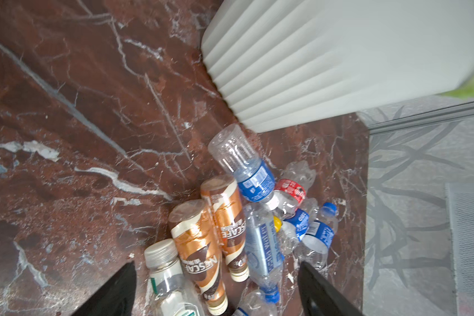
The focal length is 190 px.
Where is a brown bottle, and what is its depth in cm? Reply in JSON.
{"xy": [190, 217], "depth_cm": 23.6}
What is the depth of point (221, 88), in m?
0.330
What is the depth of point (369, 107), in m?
0.219
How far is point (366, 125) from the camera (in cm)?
75.8
